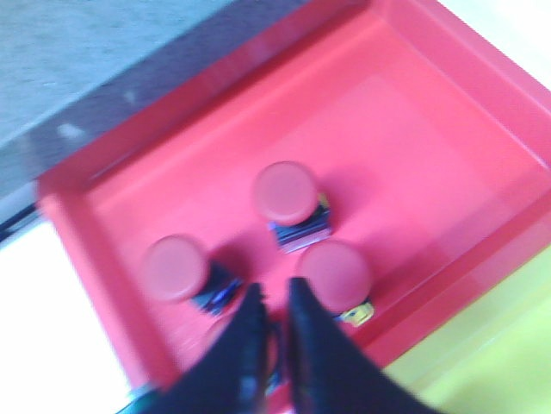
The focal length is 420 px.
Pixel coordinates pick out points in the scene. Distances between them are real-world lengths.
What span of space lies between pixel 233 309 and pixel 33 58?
0.210 meters

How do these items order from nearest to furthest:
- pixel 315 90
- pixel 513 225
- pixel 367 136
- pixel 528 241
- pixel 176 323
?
pixel 528 241 → pixel 513 225 → pixel 176 323 → pixel 367 136 → pixel 315 90

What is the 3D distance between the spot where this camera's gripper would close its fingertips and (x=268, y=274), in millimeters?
182

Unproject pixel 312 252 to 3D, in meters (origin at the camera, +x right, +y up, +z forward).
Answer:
(0.021, -0.029, 0.225)

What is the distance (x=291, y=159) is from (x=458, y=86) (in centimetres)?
13.5

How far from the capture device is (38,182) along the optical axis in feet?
0.993

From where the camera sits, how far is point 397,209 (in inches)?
11.65

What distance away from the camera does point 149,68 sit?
27.1 cm

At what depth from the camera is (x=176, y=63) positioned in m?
0.282

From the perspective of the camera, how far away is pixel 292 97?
0.341 meters

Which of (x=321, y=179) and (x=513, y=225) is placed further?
(x=321, y=179)

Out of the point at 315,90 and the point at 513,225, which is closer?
the point at 513,225

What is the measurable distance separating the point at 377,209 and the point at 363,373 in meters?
0.236

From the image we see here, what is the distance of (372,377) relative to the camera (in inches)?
2.74

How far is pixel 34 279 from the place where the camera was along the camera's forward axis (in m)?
0.327

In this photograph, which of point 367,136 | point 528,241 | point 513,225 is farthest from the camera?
point 367,136

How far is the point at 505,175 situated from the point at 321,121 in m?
0.134

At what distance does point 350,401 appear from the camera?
2.53 inches

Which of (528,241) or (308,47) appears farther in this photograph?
(308,47)

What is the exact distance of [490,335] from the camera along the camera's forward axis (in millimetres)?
257

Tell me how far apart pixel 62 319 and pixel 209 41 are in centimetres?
22.4

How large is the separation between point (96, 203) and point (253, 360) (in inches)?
11.50

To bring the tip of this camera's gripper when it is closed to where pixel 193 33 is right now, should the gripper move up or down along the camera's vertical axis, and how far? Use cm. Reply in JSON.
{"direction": "up", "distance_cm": 13.5}

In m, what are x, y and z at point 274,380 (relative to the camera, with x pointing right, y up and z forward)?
(0.001, -0.094, 0.218)

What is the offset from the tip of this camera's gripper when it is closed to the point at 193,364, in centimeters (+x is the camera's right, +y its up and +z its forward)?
(-1.7, 0.3, -4.2)

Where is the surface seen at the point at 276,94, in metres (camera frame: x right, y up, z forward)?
(0.003, 0.083, 0.345)

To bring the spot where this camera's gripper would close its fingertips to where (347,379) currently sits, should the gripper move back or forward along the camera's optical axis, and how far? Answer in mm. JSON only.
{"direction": "back", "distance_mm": 47}
